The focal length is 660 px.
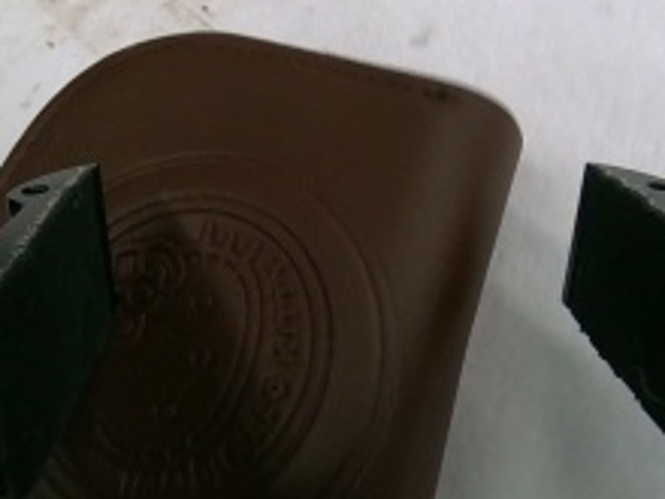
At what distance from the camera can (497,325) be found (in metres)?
0.11

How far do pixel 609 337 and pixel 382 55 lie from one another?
7.6cm

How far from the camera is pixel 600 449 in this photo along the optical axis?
100 millimetres

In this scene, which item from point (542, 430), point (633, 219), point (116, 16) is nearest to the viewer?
point (633, 219)

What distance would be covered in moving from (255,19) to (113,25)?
0.04 meters

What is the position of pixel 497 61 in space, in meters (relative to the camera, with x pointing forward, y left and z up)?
(0.131, -0.032, 0.037)

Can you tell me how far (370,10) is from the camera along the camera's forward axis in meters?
0.14

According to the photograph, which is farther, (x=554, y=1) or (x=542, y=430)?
(x=554, y=1)

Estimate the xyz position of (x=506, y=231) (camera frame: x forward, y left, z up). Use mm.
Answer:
(117, -30, 3)

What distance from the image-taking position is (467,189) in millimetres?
97

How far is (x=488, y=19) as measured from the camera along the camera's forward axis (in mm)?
136

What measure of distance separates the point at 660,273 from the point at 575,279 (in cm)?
1.8

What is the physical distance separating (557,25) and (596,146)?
2.9 cm

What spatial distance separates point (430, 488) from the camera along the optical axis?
0.09 m

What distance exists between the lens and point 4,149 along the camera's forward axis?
0.487ft

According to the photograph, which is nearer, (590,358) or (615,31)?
(590,358)

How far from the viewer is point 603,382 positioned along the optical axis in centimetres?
10.4

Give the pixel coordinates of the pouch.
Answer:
[282, 337]
